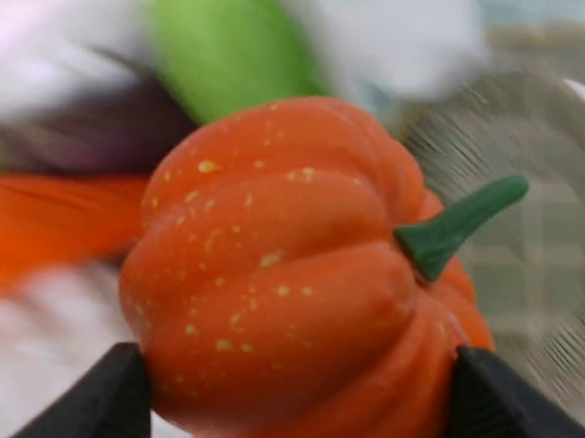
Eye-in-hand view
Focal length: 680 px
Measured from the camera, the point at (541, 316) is 38.9 cm away.
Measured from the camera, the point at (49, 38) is 26.2 cm away.
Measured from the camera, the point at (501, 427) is 9.2 cm away.
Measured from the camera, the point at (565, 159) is 40.6 cm away.
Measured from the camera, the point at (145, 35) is 26.1 cm away.
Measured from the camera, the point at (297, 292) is 9.5 cm away.
